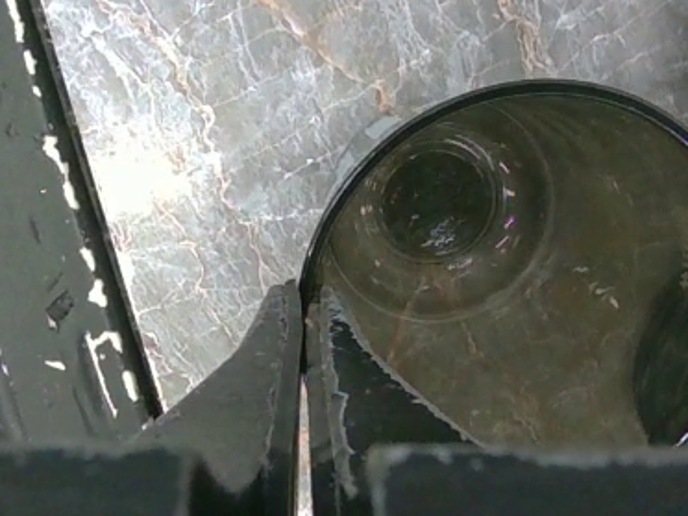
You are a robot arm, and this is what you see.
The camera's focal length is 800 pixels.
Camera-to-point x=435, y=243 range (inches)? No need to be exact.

8

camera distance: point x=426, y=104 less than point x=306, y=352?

No

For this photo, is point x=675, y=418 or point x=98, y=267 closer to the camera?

point x=675, y=418

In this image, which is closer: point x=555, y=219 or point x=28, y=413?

point x=555, y=219

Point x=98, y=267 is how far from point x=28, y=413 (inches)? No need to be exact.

2

